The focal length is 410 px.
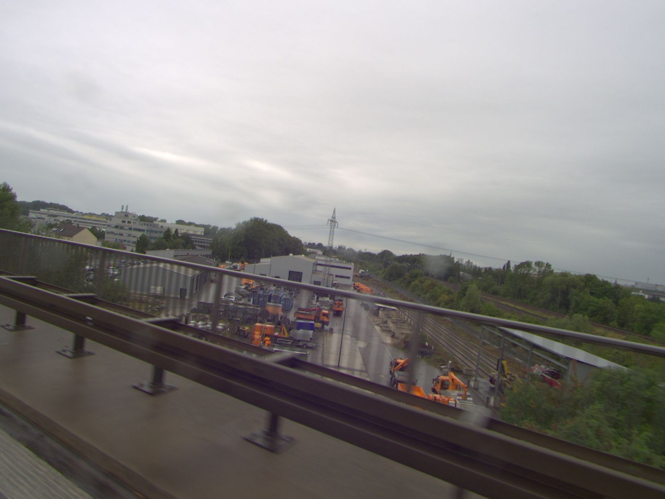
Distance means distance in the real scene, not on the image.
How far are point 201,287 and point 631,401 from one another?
881 inches

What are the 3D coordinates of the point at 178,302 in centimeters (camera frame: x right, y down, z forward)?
(-185, 61, 488)

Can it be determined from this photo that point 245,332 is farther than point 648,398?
Yes

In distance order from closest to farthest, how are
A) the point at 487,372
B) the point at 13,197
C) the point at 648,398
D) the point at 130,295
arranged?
the point at 130,295, the point at 648,398, the point at 13,197, the point at 487,372

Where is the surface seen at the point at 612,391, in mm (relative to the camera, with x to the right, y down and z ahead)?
(13599, 6661, 20136)

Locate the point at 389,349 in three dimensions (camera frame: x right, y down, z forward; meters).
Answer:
(9.82, 16.59, 70.79)

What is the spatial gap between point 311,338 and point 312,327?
6048 millimetres

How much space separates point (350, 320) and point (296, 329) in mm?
65771

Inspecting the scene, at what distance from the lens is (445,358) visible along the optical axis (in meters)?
68.2

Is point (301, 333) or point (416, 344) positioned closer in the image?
point (301, 333)

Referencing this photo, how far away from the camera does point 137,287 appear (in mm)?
5210

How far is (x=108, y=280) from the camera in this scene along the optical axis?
557 cm

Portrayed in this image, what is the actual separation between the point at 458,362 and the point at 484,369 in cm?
398

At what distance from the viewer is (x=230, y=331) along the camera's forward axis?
6517 centimetres

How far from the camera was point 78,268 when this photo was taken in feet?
19.7

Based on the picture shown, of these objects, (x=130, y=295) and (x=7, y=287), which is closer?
(x=7, y=287)

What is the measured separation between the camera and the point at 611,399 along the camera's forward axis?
20379 millimetres

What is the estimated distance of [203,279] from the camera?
4.60 metres

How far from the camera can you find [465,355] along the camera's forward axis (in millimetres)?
73617

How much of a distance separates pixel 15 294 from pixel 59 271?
2166 millimetres

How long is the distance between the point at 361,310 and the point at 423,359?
66.6 metres

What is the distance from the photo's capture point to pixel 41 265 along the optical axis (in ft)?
21.4

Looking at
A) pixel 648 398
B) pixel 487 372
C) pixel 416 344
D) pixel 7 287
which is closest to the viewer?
pixel 7 287
